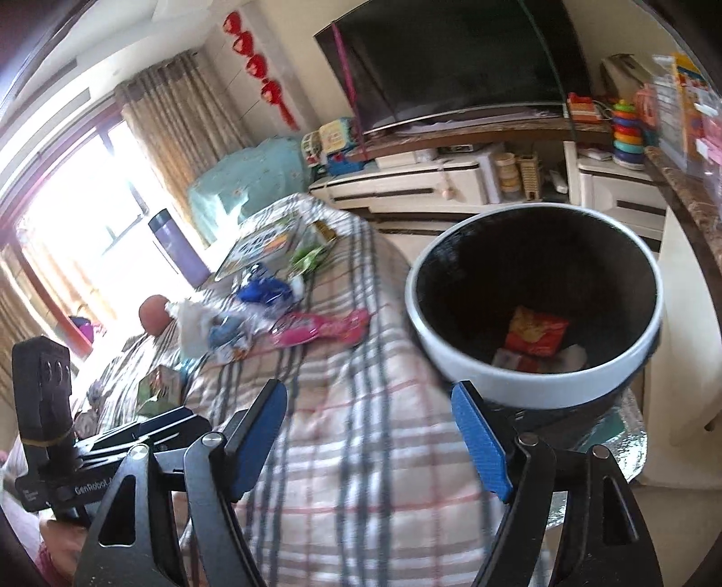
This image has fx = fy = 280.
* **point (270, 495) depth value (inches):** 5.8
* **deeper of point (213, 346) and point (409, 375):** point (213, 346)
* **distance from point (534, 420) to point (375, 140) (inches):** 57.7
